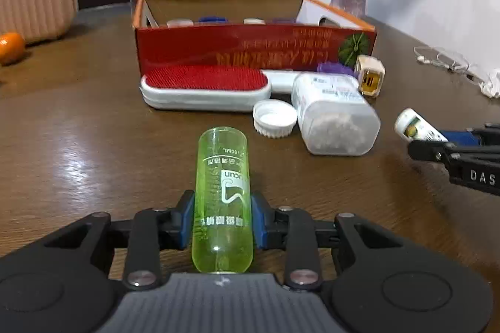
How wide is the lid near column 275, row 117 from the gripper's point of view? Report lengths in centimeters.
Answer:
3.9 centimeters
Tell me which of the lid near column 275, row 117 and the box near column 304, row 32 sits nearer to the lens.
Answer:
The lid
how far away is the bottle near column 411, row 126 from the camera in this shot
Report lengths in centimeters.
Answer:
21.1 centimeters
